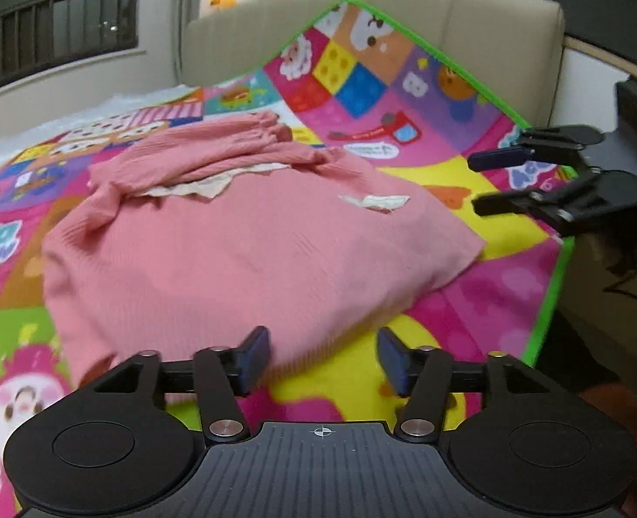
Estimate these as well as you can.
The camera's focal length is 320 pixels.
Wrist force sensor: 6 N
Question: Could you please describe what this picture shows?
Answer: A pink garment lies crumpled on a brightly patterned mat, with black gripper parts in the foreground and another black gripper at the right.

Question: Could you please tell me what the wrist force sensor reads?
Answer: The wrist force sensor reads 6 N.

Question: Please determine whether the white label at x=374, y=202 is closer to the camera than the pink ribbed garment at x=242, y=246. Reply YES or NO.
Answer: NO

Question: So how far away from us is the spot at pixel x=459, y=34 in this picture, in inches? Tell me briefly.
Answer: Somewhere near 15.7 inches.

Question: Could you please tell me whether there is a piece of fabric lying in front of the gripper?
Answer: Yes, a piece of fabric is lying in front of the gripper.

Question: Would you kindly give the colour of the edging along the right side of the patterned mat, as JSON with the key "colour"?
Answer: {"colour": "green"}

